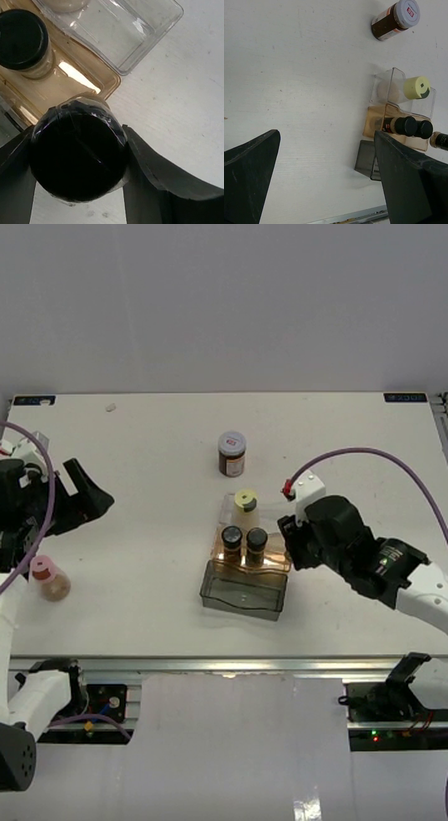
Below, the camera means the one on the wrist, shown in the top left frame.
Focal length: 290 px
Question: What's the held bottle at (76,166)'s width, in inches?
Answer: About 1.7 in.

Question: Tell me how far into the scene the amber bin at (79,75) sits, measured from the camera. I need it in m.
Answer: About 0.299 m.

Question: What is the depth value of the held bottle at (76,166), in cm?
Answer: About 12.1 cm.

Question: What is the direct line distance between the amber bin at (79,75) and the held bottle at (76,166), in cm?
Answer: About 18.7 cm.

